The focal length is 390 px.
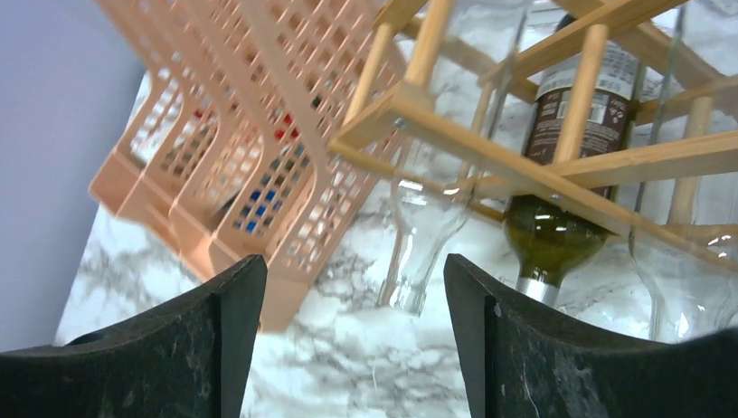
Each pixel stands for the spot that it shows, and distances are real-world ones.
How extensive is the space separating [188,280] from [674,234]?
52.3 cm

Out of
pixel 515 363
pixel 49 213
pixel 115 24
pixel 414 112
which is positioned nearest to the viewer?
pixel 515 363

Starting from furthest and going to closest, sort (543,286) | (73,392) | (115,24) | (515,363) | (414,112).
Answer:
(115,24)
(543,286)
(414,112)
(515,363)
(73,392)

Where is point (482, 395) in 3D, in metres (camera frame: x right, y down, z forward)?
(0.029, 0.048, 0.100)

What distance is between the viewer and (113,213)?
49.2 cm

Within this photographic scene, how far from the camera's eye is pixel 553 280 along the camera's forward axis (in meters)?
0.274

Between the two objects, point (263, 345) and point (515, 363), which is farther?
point (263, 345)

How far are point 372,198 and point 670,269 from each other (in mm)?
292

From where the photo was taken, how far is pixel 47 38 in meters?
0.613

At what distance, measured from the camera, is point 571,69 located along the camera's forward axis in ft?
0.945

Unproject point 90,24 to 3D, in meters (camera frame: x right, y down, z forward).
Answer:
(-0.474, -0.314, 0.665)

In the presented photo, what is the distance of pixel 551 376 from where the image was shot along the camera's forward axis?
0.062m

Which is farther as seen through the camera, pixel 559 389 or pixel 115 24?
pixel 115 24

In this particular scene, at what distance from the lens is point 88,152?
0.674 m

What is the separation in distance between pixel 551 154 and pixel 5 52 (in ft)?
2.447

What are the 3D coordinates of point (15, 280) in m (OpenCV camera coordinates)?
(-0.537, 0.109, 0.591)

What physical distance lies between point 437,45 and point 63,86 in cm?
70.0

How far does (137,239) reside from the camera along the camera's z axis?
590 mm

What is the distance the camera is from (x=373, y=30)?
1.037 feet

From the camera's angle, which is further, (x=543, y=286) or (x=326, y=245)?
(x=326, y=245)

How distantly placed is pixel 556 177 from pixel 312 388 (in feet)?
1.095

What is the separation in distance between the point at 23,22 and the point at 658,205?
2.702 feet

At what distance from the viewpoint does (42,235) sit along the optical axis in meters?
0.618
